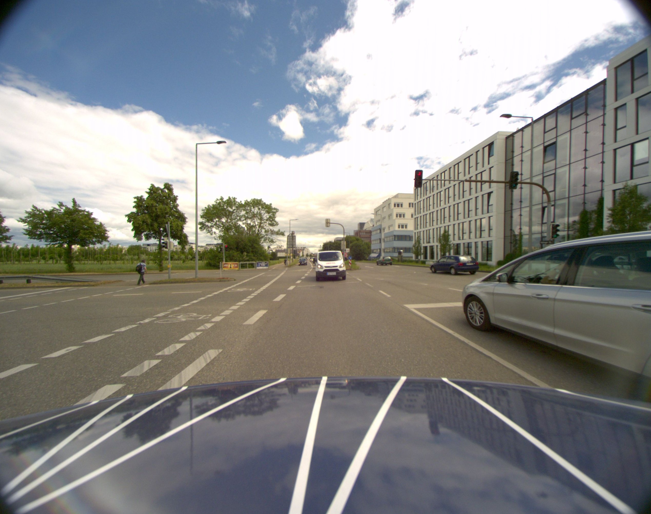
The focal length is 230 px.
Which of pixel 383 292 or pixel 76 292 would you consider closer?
pixel 383 292

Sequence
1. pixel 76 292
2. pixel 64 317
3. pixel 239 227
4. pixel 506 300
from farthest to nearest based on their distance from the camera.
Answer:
1. pixel 239 227
2. pixel 76 292
3. pixel 64 317
4. pixel 506 300

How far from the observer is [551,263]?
331cm

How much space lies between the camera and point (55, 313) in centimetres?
866

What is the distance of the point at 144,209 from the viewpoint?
2835cm

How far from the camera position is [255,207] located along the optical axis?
42.5m

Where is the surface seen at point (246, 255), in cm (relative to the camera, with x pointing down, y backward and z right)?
(-23, -3623, -1230)

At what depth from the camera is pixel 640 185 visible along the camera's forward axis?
18727 millimetres

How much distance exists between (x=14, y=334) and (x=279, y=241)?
41375 mm

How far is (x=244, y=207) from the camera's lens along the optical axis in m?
42.5

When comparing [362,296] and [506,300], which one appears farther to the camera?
[362,296]

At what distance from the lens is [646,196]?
49.4ft

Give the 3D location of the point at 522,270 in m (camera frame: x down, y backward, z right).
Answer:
(0.21, -3.61, 3.05)

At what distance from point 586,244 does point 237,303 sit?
108ft

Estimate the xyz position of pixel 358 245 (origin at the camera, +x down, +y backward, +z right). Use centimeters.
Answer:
(-333, -6853, 944)

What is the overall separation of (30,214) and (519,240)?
58195 millimetres

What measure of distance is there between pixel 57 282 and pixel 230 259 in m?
19.0

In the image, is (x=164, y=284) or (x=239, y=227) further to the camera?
(x=239, y=227)

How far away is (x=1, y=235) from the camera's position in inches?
1121

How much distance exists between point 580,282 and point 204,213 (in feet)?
139

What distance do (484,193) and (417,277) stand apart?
90.8 feet

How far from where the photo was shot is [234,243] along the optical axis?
120 ft

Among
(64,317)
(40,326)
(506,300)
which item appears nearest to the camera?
(506,300)
